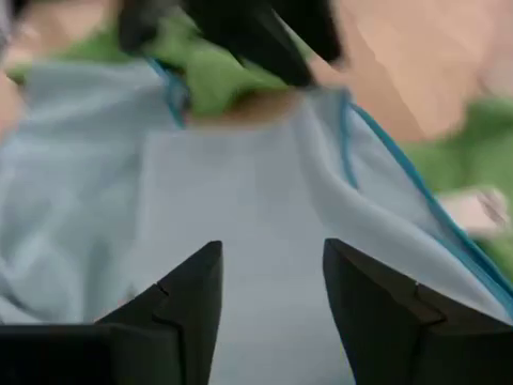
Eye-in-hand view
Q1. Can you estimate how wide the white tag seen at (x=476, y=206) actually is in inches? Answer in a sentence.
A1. To grasp the white tag seen at (x=476, y=206), the gripper must open about 1.1 in.

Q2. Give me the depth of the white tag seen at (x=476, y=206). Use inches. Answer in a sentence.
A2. The estimated depth of the white tag seen at (x=476, y=206) from the camera is 7.0 in.

